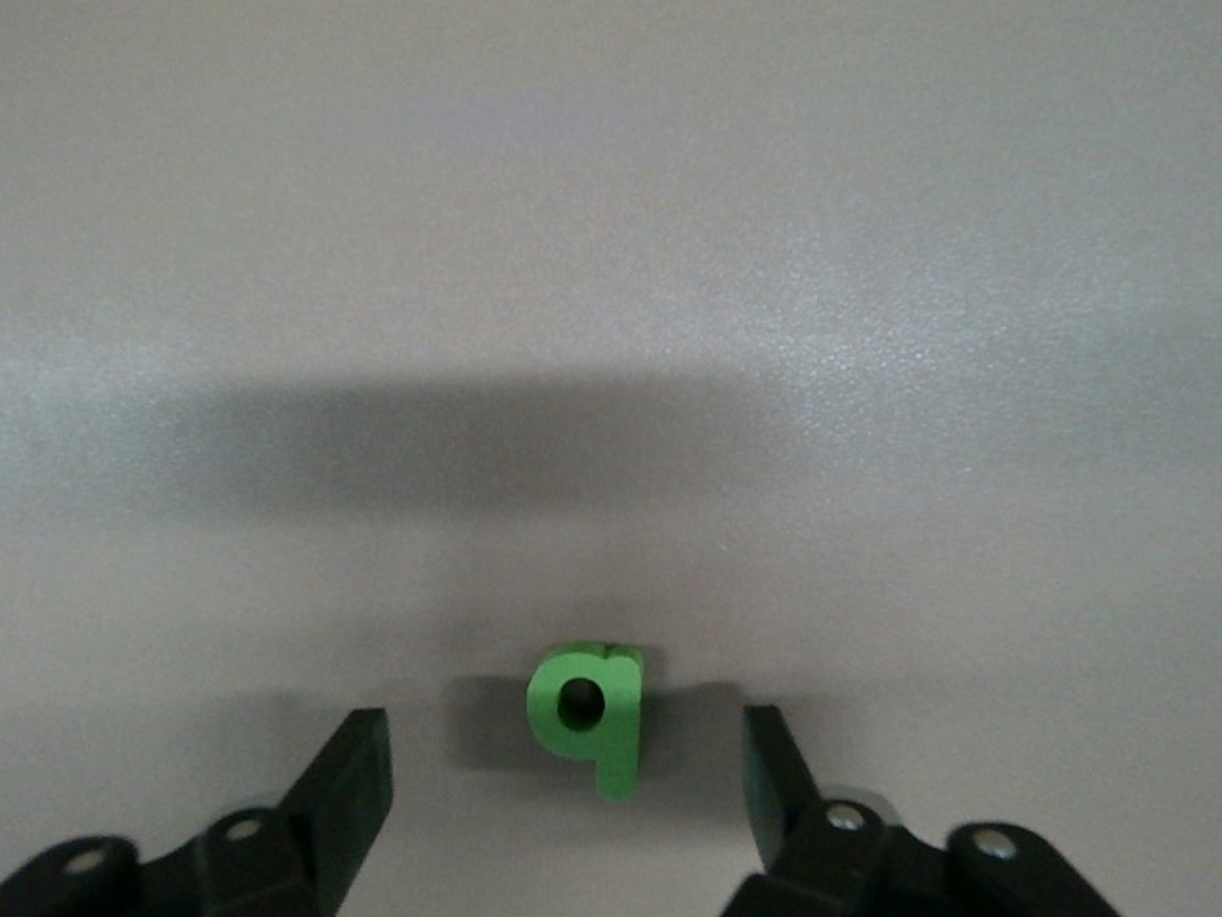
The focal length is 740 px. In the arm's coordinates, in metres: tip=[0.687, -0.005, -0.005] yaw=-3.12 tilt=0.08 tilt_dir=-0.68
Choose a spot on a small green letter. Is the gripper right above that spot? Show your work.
Small green letter: at (583, 696)
Spot straight below the gripper: (566, 730)
Gap right in the picture ~ 0.004 m
Gap up in the picture ~ 0.008 m
Picture right, in the arm's axes = (cos(yaw), sin(yaw)) = (cos(-3.12), sin(-3.12)) = (-1.000, -0.022)
Picture up, in the arm's axes = (-sin(yaw), cos(yaw)) = (0.022, -1.000)
Move = gap right * picture right + gap up * picture up = 0.004 * (-1.000, -0.022) + 0.008 * (0.022, -1.000) = (-0.004, -0.008) m
Target = tip + move = (0.687, -0.005) + (-0.004, -0.008) = (0.683, -0.013) m
Distance to move = sqrt((-0.004)**2 + (-0.008)**2) = 0.009 m
Lined up (within 0.02 m)? 0.009 < 0.02, so yes
